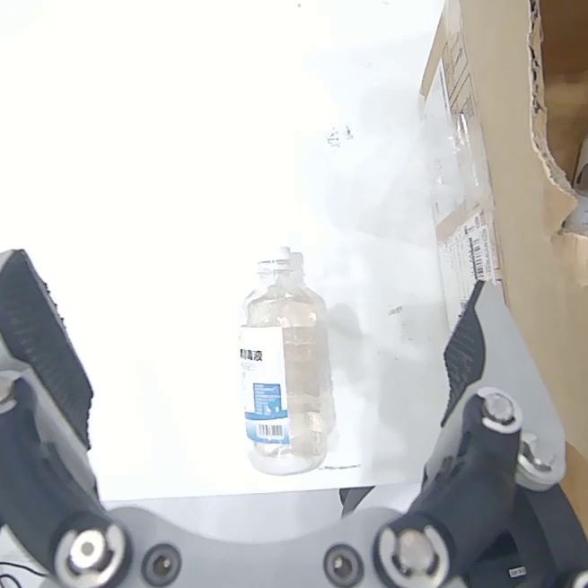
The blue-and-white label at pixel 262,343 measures 3 cm across.
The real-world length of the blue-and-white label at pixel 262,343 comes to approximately 7 cm.
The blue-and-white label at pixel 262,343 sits 25 cm from the camera.
